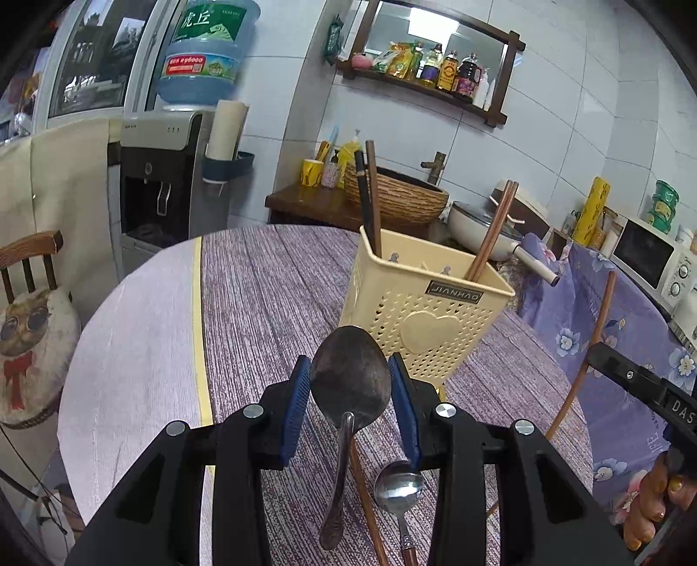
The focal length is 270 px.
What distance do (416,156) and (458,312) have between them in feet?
3.485

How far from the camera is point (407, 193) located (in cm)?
75.0

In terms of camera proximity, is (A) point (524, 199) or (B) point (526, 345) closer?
(B) point (526, 345)

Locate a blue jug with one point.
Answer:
[204, 47]

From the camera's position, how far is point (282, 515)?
0.470ft

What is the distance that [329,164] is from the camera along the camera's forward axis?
0.996m

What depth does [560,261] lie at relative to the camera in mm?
925

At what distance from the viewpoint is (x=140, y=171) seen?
542 millimetres

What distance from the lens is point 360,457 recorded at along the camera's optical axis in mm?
205

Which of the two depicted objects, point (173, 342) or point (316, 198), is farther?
point (316, 198)

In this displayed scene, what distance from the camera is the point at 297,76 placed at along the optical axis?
0.618m

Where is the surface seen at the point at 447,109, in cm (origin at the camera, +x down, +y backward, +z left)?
(-80.4, -91.2, -43.1)

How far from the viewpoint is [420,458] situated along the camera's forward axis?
0.063 meters

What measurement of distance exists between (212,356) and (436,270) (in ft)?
0.820

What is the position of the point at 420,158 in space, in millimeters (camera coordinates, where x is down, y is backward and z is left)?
(-596, -1053, -317)

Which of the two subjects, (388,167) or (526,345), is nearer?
(526,345)

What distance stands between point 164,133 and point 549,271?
1148 millimetres

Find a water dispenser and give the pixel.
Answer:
(165,173)

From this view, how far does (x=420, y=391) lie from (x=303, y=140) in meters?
1.044
